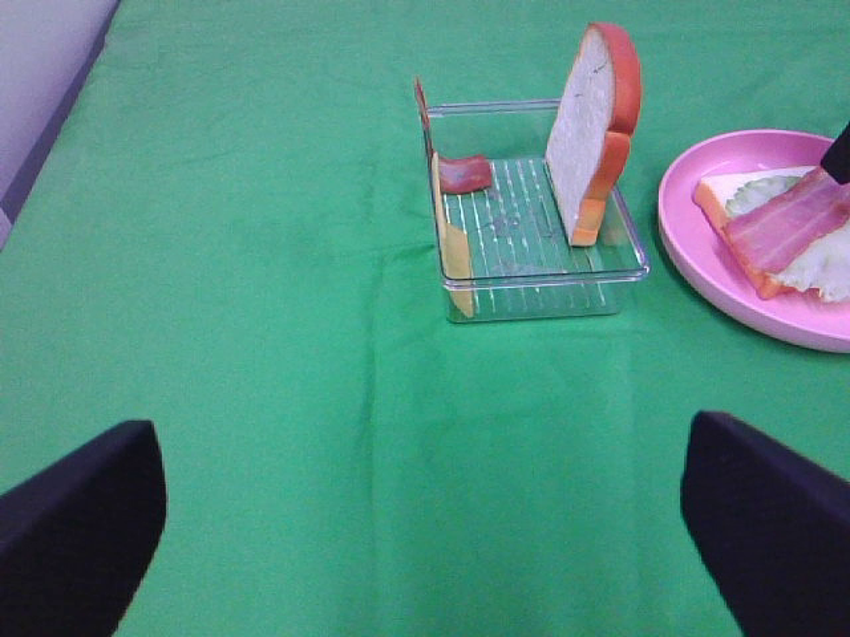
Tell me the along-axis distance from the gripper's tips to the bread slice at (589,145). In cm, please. 34.6 centimetres from the fingertips.
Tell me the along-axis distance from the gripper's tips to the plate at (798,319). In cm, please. 29.7 centimetres from the fingertips.
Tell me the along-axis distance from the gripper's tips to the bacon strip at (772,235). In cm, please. 33.5 centimetres from the fingertips.
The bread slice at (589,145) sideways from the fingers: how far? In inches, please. Estimate: 4.6 inches right.
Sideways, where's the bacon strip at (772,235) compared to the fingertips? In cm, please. Roughly 24.6 centimetres right for the bacon strip at (772,235).
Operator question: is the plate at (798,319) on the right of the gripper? Yes.
